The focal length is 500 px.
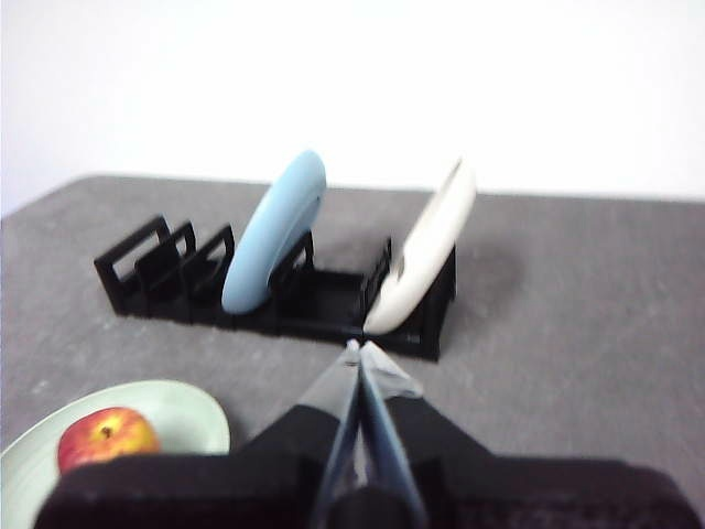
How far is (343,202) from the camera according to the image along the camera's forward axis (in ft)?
2.729

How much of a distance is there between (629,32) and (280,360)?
606 mm

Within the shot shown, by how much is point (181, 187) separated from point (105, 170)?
7.94 inches

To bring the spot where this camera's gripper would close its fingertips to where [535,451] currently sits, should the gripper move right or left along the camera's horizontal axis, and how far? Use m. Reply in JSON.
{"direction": "right", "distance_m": 0.139}

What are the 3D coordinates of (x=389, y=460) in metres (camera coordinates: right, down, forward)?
(0.005, 0.036, 0.090)

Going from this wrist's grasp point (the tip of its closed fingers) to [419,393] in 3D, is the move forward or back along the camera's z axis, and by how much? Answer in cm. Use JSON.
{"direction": "back", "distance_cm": 3.0}

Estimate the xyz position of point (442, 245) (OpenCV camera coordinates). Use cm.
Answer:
(6.8, -1.5, 41.7)

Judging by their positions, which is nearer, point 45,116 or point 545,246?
point 545,246

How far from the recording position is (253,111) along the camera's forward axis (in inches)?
33.98

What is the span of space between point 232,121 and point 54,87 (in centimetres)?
36.8

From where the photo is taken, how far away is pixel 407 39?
0.727 meters

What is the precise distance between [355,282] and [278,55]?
42.5 cm

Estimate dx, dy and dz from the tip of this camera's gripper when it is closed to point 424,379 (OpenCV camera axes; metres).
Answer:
(0.061, 0.086, 0.342)

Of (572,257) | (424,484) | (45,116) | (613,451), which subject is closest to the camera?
(424,484)

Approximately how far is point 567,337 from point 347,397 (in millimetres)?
456

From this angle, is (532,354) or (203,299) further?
(203,299)

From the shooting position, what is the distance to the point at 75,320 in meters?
0.608

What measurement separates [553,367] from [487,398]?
7.6cm

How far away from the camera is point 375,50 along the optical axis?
0.748m

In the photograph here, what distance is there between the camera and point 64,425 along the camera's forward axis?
0.460 meters

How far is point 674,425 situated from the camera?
40.5 centimetres

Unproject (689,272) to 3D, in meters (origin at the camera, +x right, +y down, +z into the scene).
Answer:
(0.379, 0.011, 0.577)

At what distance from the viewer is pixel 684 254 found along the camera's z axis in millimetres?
608

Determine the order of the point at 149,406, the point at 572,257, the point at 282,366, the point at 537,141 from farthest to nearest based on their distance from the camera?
1. the point at 537,141
2. the point at 572,257
3. the point at 282,366
4. the point at 149,406

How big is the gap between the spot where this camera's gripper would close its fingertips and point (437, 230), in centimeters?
28.9

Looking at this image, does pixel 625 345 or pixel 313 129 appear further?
pixel 313 129

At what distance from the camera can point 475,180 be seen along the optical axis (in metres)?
0.432
